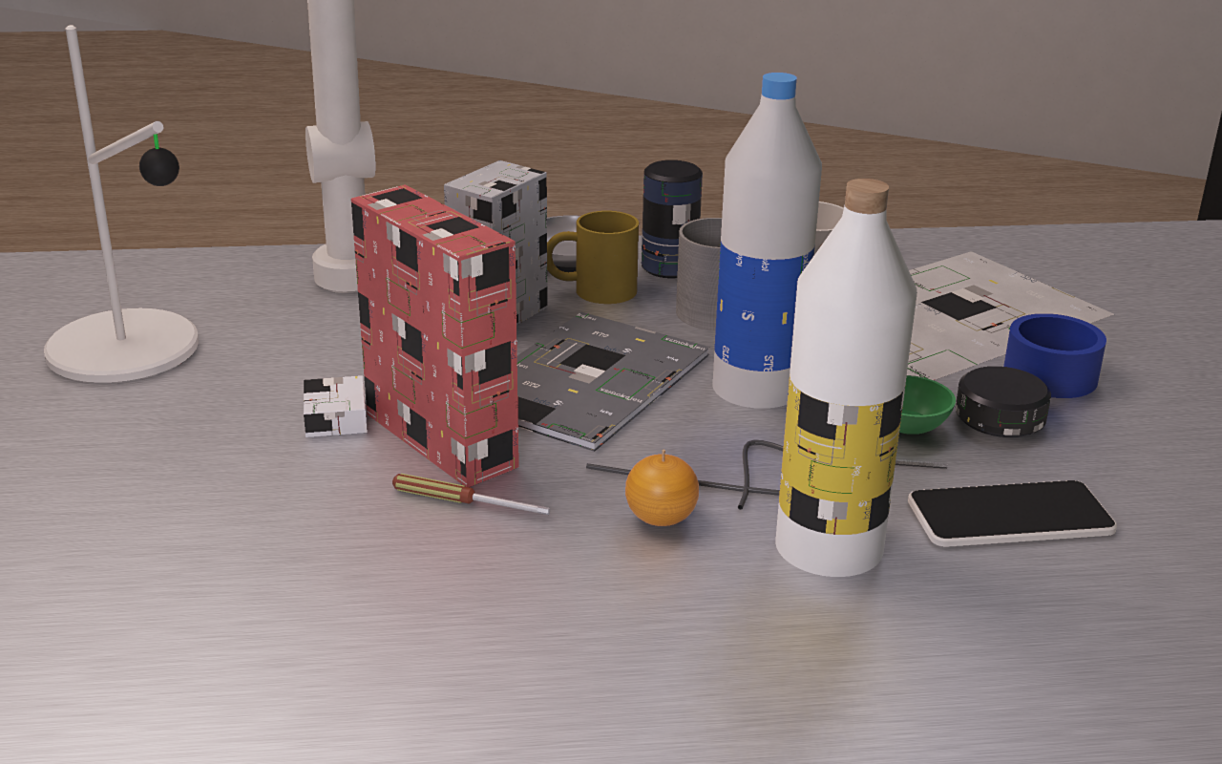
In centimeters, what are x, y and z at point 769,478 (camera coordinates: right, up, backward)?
(14.0, -8.5, -125.5)

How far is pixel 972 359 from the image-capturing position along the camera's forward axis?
1.465 m

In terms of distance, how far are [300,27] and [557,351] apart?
4.305 m

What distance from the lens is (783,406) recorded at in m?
1.372

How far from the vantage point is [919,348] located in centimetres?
148.6

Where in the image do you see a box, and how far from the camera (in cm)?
[438,331], 119.0 cm

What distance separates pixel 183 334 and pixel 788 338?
0.615m

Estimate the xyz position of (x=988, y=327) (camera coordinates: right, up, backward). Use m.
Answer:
(0.407, 0.059, -1.534)

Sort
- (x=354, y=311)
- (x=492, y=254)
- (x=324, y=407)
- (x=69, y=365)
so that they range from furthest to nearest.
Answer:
(x=354, y=311), (x=69, y=365), (x=324, y=407), (x=492, y=254)

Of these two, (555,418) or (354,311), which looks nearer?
(555,418)

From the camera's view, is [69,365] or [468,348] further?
[69,365]

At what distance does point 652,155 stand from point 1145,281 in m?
2.883

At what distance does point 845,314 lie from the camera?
1.022 meters

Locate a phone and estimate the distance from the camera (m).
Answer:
(1010,513), 1.197 m

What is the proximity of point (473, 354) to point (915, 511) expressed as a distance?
39.6 centimetres

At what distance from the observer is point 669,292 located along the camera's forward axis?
159.9 cm

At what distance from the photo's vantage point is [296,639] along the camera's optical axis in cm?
104.8

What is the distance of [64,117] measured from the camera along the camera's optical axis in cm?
465.9

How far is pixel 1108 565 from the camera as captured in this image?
114.7 cm
